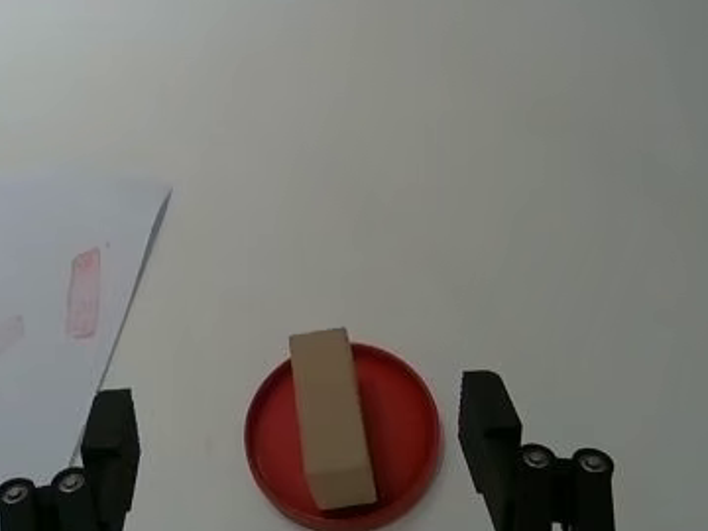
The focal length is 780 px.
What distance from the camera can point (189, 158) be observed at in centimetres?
35.3

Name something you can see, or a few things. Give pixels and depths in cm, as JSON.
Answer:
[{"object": "stamp", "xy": [329, 419], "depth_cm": 23.0}]

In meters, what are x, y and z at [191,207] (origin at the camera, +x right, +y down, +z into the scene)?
(-0.072, -0.026, 0.336)

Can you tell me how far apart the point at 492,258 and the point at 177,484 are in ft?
0.472

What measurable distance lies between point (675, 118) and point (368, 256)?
0.147m

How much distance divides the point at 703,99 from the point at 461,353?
165mm

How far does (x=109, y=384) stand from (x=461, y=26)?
0.241m

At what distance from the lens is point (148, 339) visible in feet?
0.979

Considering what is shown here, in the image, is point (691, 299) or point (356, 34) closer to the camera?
point (691, 299)

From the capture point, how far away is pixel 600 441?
0.263 meters

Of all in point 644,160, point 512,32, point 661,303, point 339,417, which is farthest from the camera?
point 512,32

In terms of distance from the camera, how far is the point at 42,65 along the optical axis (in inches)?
15.91

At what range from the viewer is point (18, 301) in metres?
0.313

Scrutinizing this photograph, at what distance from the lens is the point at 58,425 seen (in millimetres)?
278

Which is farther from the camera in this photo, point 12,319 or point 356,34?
point 356,34

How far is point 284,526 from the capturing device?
0.253 metres

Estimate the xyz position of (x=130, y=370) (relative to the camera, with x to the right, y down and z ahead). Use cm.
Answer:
(-8.5, 4.0, 29.0)

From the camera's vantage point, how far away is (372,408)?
10.70 inches
